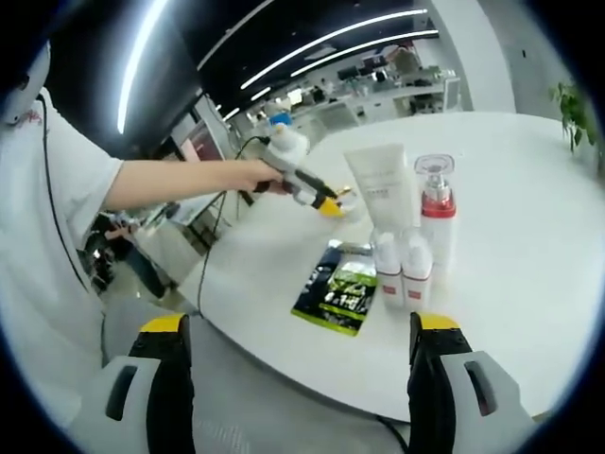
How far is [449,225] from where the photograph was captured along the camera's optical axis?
0.152m

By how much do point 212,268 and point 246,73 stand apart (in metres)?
4.944

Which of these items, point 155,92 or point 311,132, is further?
point 311,132

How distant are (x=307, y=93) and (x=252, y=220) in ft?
16.405

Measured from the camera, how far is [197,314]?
15.47 inches

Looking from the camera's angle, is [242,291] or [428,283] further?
[242,291]

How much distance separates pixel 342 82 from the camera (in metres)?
3.905

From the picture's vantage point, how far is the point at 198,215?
58.4cm

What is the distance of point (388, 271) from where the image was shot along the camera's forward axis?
0.179 meters

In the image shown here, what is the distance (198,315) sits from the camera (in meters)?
0.390

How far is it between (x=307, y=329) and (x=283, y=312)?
0.194 feet

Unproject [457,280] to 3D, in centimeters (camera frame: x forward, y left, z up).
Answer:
(20.2, -21.2, -7.0)

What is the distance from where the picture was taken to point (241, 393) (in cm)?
20.9

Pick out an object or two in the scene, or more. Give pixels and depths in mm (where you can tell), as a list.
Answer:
- white tube [381, 184]: 180 mm
- green-black sachet [338, 288]: 291 mm
- red band [437, 208]

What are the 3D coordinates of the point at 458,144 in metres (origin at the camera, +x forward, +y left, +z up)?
(0.444, -0.502, 0.267)

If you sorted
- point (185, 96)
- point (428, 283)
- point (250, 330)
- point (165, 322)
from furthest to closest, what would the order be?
point (185, 96) > point (250, 330) > point (428, 283) > point (165, 322)

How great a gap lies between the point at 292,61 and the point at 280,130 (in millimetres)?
5105

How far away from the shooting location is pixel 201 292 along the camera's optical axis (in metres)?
0.452
